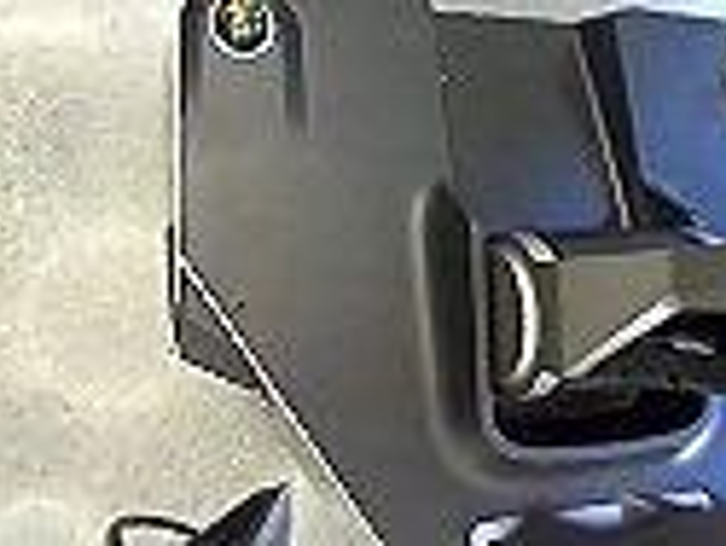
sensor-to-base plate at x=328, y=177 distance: 43.4 cm
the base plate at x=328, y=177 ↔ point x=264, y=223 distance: 6.5 cm
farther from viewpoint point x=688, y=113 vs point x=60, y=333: Point x=60, y=333
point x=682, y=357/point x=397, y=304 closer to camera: Point x=682, y=357
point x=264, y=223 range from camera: 42.0 cm
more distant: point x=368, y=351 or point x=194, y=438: Point x=194, y=438
